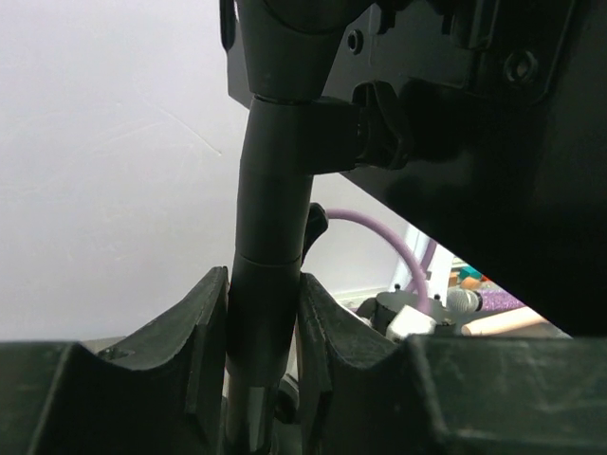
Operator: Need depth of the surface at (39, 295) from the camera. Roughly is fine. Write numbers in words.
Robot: Sixty-two centimetres.
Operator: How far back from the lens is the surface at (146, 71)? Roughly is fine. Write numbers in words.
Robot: Fifty-six centimetres.
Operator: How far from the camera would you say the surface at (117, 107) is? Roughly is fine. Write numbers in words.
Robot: Fifty-six centimetres.
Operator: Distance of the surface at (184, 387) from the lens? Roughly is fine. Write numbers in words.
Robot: Seven centimetres.
